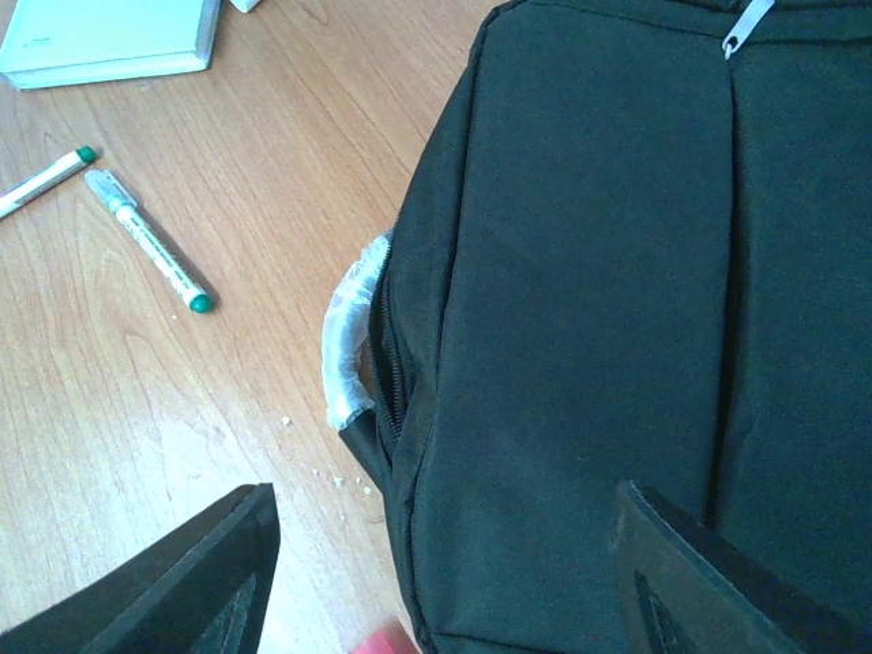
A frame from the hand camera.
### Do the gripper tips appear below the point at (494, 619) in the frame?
no

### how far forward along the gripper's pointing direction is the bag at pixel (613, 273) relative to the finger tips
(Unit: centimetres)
11

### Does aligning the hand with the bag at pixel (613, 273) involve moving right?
yes

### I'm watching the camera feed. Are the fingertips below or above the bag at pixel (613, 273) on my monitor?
below

